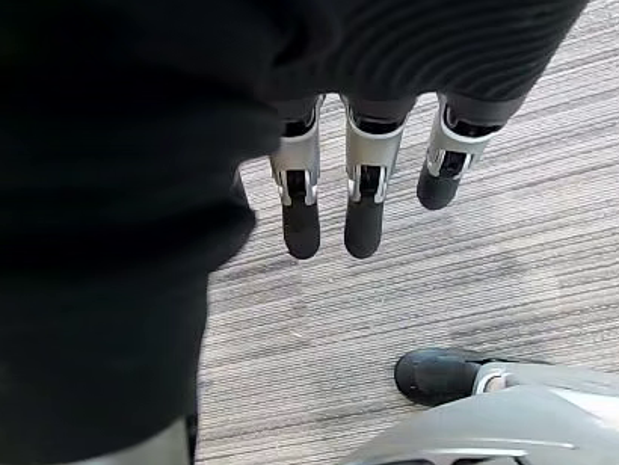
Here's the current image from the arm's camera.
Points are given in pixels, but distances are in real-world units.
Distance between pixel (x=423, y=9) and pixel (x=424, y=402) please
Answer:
Roughly 50.3 cm.
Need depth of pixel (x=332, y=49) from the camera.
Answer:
Roughly 6.9 cm from the viewpoint.
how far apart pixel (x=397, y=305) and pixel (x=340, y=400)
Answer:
Around 13.4 cm.
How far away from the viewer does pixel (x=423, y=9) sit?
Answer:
Around 6.5 cm.
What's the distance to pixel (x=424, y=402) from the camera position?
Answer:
It's roughly 50.0 cm from the lens.
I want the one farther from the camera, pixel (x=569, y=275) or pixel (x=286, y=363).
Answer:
That's pixel (x=286, y=363).
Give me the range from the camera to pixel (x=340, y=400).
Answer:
Roughly 53.7 cm from the viewpoint.
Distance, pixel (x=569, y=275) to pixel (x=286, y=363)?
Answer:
roughly 35.1 cm
